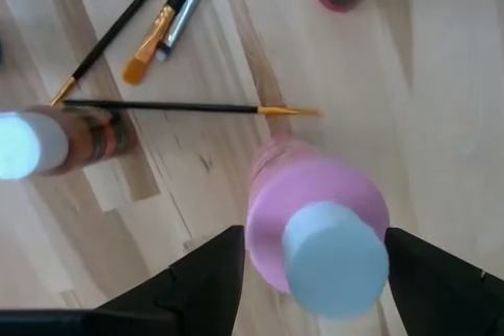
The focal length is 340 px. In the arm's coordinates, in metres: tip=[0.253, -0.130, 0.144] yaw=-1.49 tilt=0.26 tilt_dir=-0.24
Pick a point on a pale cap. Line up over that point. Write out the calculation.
Pale cap: at (310, 225)
Going straight down, the gripper lands at: (317, 248)
Gap right in the picture: about -0.006 m
Gap up in the picture: about 0.013 m
Picture right, in the arm's axes = (cos(yaw), sin(yaw)) = (cos(-1.49), sin(-1.49)) = (0.081, -0.997)
Picture up, in the arm's axes = (-sin(yaw), cos(yaw)) = (0.997, 0.081)
Move = gap right * picture right + gap up * picture up = -0.006 * (0.081, -0.997) + 0.013 * (0.997, 0.081) = (0.012, 0.007) m
Target = tip + move = (0.253, -0.130) + (0.012, 0.007) = (0.265, -0.123) m
Distance to move = sqrt(0.012^2 + 0.007^2) = 0.014 m
Lined up already (within 0.02 m)? 0.014 < 0.02, so yes
